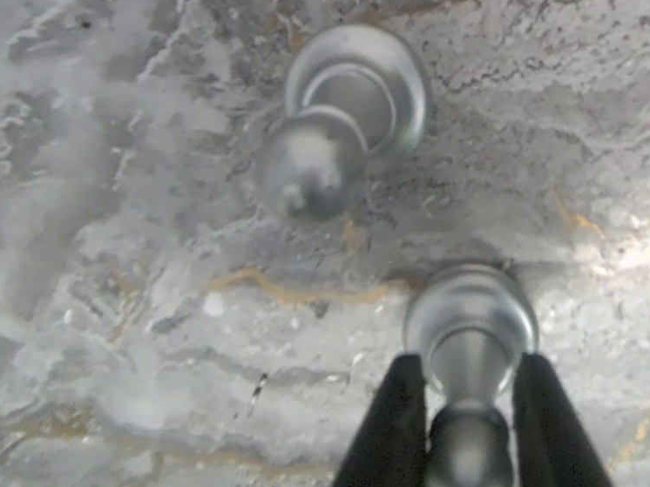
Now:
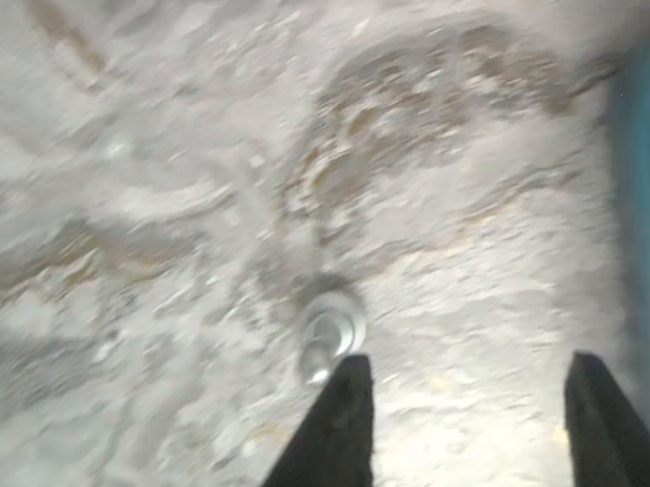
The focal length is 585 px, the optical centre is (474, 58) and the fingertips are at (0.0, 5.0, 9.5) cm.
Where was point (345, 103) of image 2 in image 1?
out of view
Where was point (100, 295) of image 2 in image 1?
out of view
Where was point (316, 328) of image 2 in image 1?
[317, 94]
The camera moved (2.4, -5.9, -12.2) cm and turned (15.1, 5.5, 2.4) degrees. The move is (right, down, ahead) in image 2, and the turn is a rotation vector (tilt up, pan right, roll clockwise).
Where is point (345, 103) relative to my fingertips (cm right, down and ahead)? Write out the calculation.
In image 1: out of view, so can't triangulate
Depth by eye ≈ 22.3 cm
Right of the camera = (x − centre x) × depth ÷ focal length = (345 − 474) × 22.3 ÷ 585 = -4.9 cm
Down from the camera = (y − centre y) × depth ÷ focal length = (103 − 58) × 22.3 ÷ 585 = 1.7 cm
From the fingertips = (right, down, depth) − fingertips = (-4.9, 1.7, 22.3) − (0.0, 5.0, 9.5) = (-4.9, -3.3, 12.8) cm
Would closing now pinch that exact spot? no
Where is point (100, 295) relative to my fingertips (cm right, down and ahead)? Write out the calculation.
In image 1: out of view, so can't triangulate
Depth by eye ≈ 21.5 cm
Right of the camera ≈ -13.7 cm
Down from the camera ≈ 8.2 cm
From the fingertips = (right, down, depth) − fingertips = (-13.7, 8.2, 21.5) − (0.0, 5.0, 9.5) = (-13.7, 3.2, 12.0) cm
Would closing now pinch that exact spot? no
